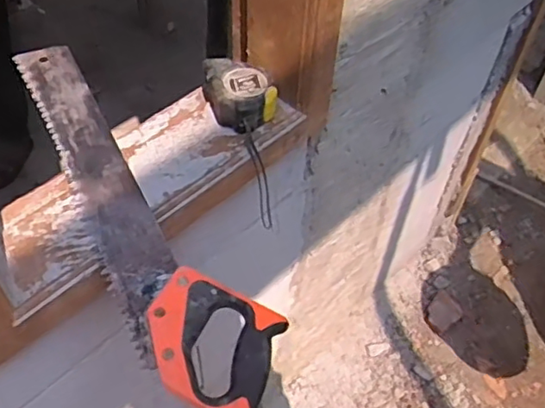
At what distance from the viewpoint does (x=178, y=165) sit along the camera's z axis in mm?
682

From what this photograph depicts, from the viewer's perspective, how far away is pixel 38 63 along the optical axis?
0.77 m

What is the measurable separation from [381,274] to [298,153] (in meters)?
0.80

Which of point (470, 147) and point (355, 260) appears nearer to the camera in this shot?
point (355, 260)

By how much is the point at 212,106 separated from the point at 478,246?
1.26 m

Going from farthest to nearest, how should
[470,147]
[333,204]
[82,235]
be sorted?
[470,147]
[333,204]
[82,235]

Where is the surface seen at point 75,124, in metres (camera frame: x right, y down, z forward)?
(-0.229, -0.092, 0.705)

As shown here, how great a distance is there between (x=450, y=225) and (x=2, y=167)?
1.43 m

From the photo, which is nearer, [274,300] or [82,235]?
[82,235]

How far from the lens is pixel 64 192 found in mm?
650

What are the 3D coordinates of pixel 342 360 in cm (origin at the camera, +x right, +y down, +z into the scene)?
(17.6, 39.4, 151.9)

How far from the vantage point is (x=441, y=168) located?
4.597 feet

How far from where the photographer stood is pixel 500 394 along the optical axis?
1459 millimetres

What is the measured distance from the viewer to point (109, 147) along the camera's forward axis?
688 mm

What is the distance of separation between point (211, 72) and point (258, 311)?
0.30m

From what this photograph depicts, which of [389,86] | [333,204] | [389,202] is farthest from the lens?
[389,202]

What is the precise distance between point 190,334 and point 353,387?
1025 millimetres

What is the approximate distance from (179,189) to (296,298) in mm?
579

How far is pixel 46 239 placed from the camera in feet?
2.01

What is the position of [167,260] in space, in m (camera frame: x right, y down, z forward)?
(-0.104, 0.056, 0.601)

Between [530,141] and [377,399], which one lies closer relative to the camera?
[377,399]

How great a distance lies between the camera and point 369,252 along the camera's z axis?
1.34 meters

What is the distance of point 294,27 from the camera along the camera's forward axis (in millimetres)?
660
